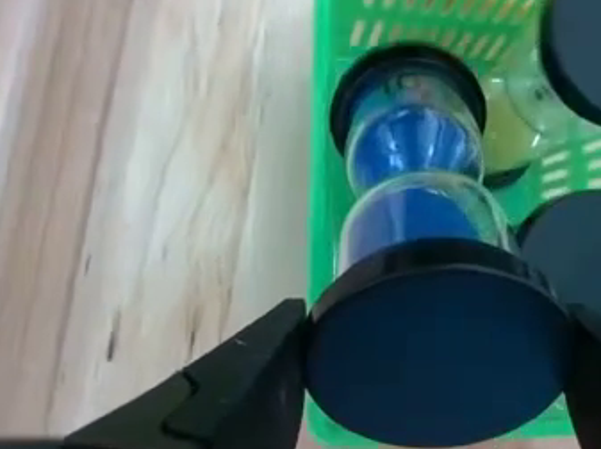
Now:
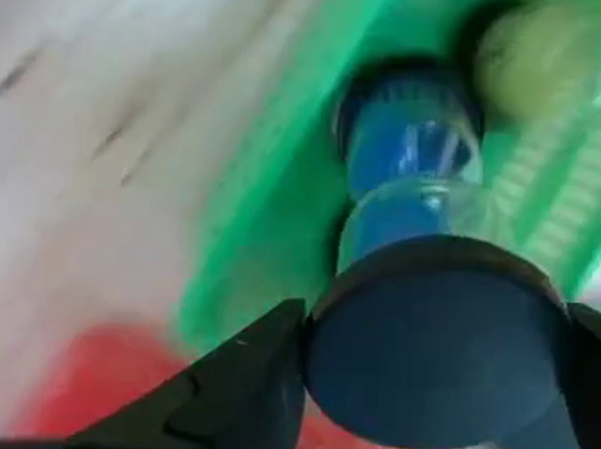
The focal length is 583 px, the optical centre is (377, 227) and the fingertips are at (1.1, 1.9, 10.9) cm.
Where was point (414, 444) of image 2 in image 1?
[424, 443]
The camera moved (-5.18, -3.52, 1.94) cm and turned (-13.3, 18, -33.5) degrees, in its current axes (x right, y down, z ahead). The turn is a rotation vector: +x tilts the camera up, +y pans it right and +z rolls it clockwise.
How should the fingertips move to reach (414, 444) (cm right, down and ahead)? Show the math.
In image 1: (424, 443)
Lens distortion: small
With the camera's turn undone = (424, 443) rotated by (13.3, -18, 33.5) degrees = (160, 250)
Shift in x = 160 - 414 = -254 px
Pixels from centre = 160 - 377 = -217 px
Depth = (focal length × move right - pixels from centre × move ahead) / shift = (583 × (-5.18) - (-217) × 1.94) / (-254) = (-3019.94 - (-420.98)) / (-254) = -2598.96 / (-254) = 10.2 cm
Right of the camera = (x - centre x) × depth / focal length = (414 - 377) × 10.2 / 583 = 0.6 cm
Down from the camera = (y - centre y) × depth / focal length = (444 - 227) × 10.2 / 583 = 3.8 cm
Offset = (right, down, depth) - fingertips = (0.6, 3.8, 10.2) - (1.1, 1.9, 10.9) = (-0.5, 1.9, -0.7) cm
Would closing now pinch that exact spot? maybe
